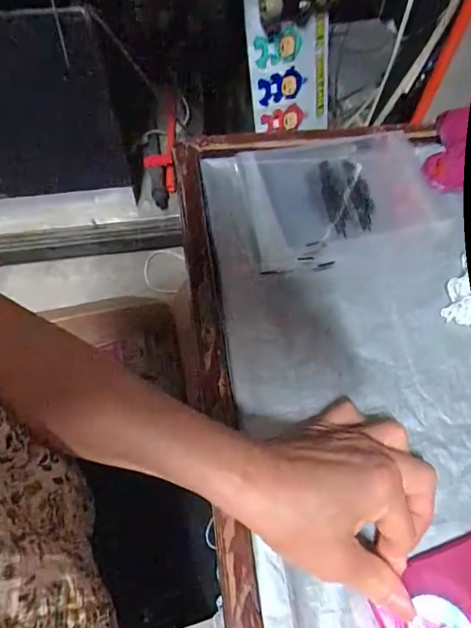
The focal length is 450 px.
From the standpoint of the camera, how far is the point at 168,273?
1258 millimetres

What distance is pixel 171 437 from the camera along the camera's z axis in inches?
9.85

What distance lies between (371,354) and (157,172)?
101.3 cm

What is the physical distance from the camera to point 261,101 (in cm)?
106.5

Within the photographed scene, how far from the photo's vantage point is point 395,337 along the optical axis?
1.238 ft

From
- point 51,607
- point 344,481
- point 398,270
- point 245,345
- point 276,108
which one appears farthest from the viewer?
point 276,108

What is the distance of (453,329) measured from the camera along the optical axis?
0.381 metres

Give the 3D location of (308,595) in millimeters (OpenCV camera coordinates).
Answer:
(45, 175, 279)

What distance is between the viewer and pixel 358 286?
401 millimetres

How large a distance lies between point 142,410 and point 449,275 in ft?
0.985

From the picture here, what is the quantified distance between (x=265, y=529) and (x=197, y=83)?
1230 mm

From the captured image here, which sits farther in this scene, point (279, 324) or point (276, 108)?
point (276, 108)

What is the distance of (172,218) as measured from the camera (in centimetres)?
121.7

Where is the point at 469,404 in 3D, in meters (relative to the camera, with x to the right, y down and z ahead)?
(0.183, 0.070, 0.352)

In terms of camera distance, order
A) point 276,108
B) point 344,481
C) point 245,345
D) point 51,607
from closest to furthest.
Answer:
1. point 51,607
2. point 344,481
3. point 245,345
4. point 276,108

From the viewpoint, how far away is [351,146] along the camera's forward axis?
47.9 centimetres

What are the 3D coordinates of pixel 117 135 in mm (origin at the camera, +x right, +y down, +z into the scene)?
(-353, -534, 1347)

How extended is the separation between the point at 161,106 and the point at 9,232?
535 mm

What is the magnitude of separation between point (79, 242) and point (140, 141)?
385 millimetres

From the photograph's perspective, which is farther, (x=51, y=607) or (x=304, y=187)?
(x=304, y=187)

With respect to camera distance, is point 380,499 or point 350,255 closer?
point 380,499

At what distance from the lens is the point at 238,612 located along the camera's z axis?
0.265m

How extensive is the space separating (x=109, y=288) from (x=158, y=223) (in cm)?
22.3
